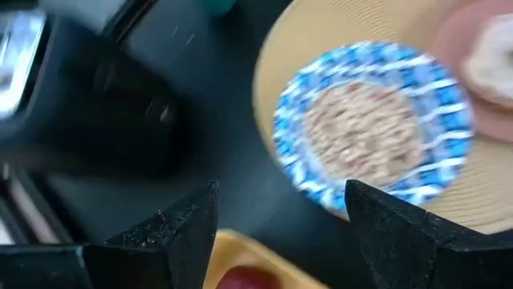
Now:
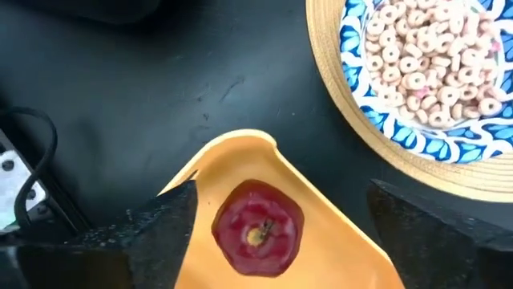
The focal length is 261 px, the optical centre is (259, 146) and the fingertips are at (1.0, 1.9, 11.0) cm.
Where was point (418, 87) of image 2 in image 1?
[352, 158]
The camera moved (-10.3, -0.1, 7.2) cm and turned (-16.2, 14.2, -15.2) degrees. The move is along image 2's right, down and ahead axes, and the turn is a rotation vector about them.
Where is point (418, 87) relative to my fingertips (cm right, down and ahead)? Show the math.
Match in image 1: (352, 158)
Lens distortion: small
Without the rotation = (352, 158) rotated by (16.2, -14.2, 15.2) degrees = (289, 100)
Disparity in x = 289 − 418 = -129 px
Pixels from centre = 289 − 259 = 30 px
Depth = (focal length × move right − pixels from centre × move ahead) / disparity = (261 × (-10.3) − 30 × 7.2) / (-129) = (-2688.3 − 216) / (-129) = -2904.3 / (-129) = 22.5 cm
Right of the camera ≈ 13.9 cm
Down from the camera ≈ -5.2 cm
From the fingertips = (right, down, depth) − fingertips = (13.9, -5.2, 22.5) − (1.0, 1.9, 11.0) = (12.9, -7.1, 11.5) cm
Between the fingers? no
